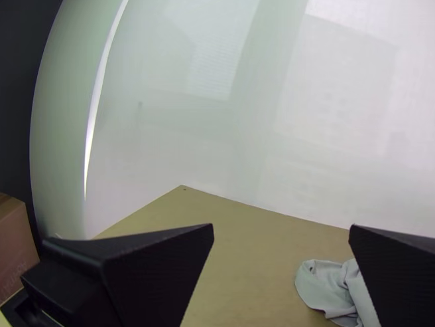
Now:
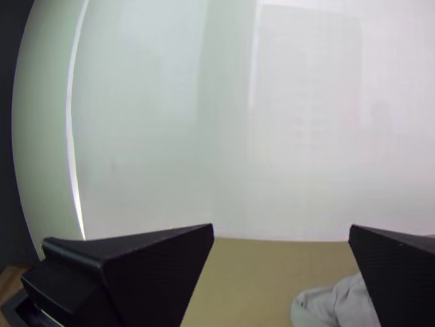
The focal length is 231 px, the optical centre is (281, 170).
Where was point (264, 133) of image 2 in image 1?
[296, 103]
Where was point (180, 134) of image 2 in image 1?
[213, 87]
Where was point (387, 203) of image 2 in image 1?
[400, 201]
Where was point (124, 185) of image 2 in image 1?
[141, 129]
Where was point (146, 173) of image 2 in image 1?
[168, 119]
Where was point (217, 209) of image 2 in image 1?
[232, 169]
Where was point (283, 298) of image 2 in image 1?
[288, 263]
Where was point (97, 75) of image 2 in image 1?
[143, 20]
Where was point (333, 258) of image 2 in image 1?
[342, 241]
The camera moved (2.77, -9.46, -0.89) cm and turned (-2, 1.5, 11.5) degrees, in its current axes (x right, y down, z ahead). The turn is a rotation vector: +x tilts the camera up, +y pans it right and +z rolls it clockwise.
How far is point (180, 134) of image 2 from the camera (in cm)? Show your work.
In image 1: (213, 87)
Lens distortion: too large to triangulate
Estimated depth ~ 51.8 cm
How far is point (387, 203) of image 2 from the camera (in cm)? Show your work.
In image 1: (400, 201)
Lens distortion: too large to triangulate
Estimated depth ~ 60.1 cm
